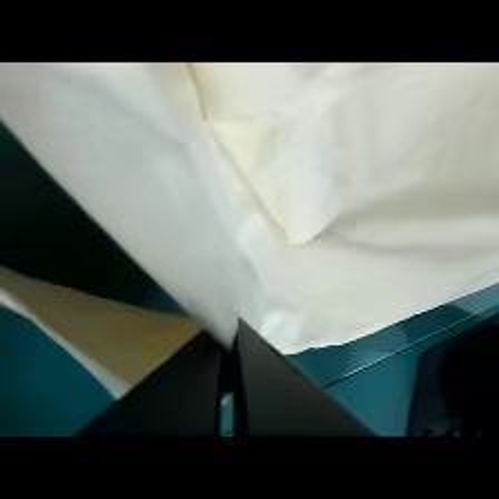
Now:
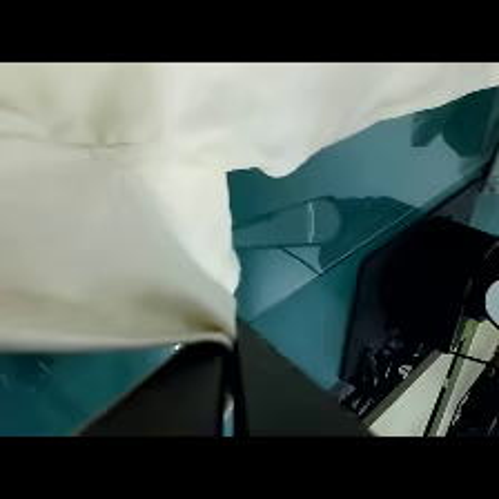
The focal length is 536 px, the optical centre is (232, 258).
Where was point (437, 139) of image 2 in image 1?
out of view
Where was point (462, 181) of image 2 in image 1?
out of view
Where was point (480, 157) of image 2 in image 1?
out of view
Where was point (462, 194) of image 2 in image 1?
out of view
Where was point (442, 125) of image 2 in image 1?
out of view
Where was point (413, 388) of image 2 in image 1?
out of view
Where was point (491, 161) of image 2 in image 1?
out of view
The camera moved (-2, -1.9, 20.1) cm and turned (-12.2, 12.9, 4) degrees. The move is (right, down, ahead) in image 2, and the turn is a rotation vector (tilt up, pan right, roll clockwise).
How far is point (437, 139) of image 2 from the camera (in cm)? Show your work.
In image 1: out of view, so can't triangulate
Depth by eye ≈ 57.5 cm
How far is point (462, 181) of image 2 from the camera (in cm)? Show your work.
In image 1: out of view, so can't triangulate
Depth by eye ≈ 68.5 cm
